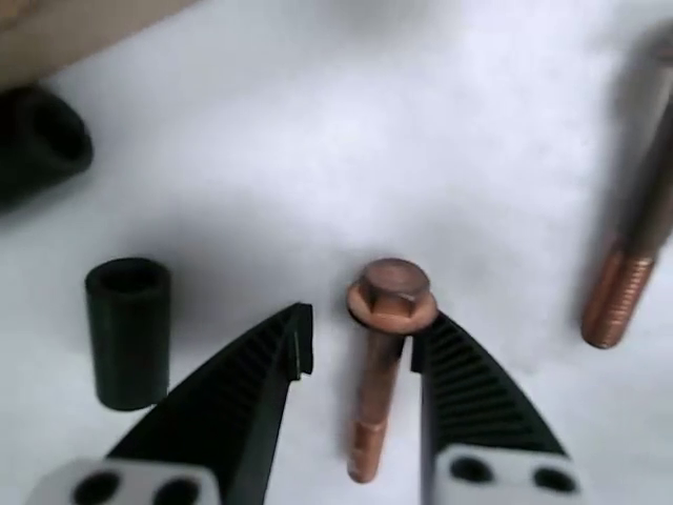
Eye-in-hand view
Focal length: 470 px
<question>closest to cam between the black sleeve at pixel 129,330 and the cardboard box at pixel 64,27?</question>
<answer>cardboard box</answer>
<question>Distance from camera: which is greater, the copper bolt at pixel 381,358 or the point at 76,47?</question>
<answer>copper bolt at pixel 381,358</answer>
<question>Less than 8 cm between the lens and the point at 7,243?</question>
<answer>no</answer>
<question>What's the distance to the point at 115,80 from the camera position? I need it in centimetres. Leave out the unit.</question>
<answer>9.6</answer>
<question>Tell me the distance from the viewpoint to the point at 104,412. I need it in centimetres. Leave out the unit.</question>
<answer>14.0</answer>
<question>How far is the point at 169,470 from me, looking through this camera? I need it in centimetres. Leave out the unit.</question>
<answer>7.5</answer>
